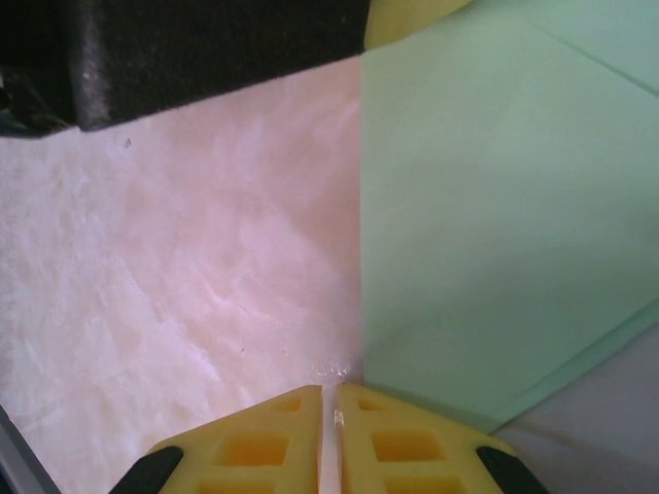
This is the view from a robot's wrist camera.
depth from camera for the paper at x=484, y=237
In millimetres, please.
75 millimetres

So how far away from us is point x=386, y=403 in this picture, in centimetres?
7.9 centimetres

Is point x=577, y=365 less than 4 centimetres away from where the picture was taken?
no

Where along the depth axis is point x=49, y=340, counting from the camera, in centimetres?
20.3 centimetres

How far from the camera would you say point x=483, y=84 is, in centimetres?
7.4 centimetres

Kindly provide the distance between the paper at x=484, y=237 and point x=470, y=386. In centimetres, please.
2.9 centimetres

